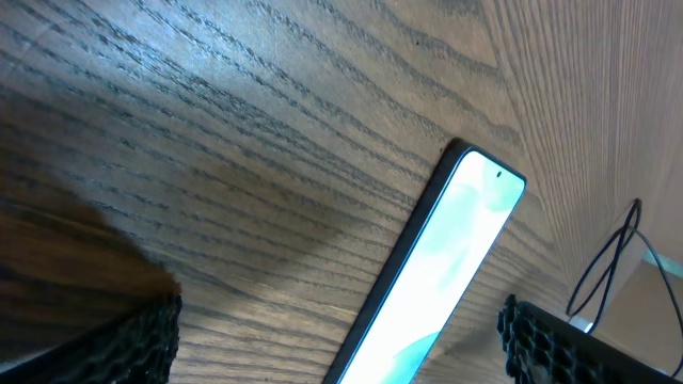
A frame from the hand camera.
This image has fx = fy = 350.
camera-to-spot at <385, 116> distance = 11.4 centimeters
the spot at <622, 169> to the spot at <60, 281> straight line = 42.8 centimeters
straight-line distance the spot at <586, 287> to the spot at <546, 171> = 41.1 centimeters
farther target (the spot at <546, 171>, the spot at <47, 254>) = the spot at <546, 171>
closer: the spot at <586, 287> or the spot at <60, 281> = the spot at <60, 281>
